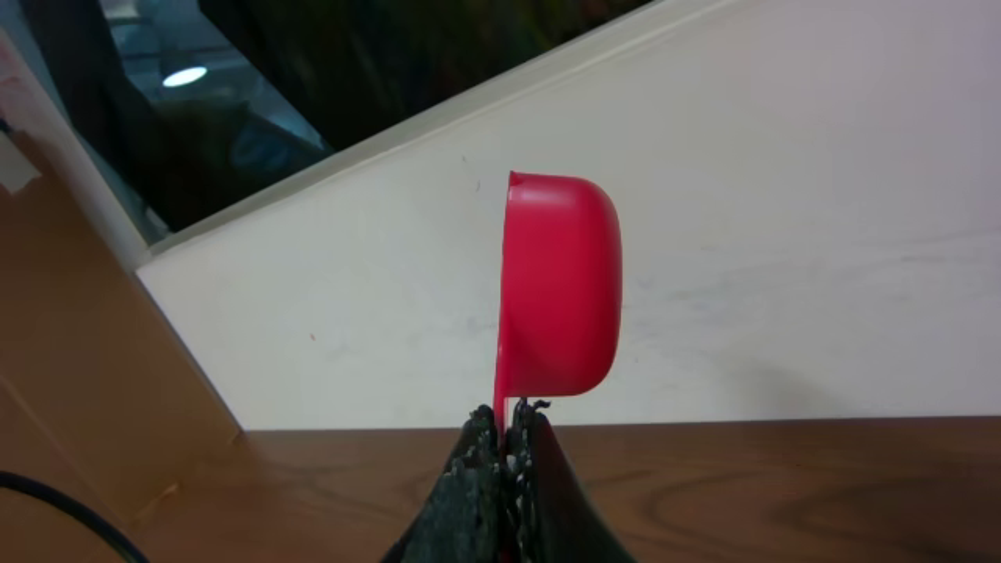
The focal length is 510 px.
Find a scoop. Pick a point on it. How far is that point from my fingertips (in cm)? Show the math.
Where the fingertips would meet: at (494, 465), depth ≈ 9.5 cm
Scoop: at (560, 271), depth ≈ 9.4 cm
Ahead = object depth - fingertip depth = 9.4 - 9.5 = -0.1 cm
Right of the fingertips ≈ 1.2 cm
Down from the fingertips ≈ -3.6 cm
Total distance = √(ahead² + right² + down²) = √((-0.1)² + 1.2² + (-3.6)²) = 3.8 cm
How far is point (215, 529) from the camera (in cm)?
70.0
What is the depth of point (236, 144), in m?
0.793
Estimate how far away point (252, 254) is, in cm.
70.9
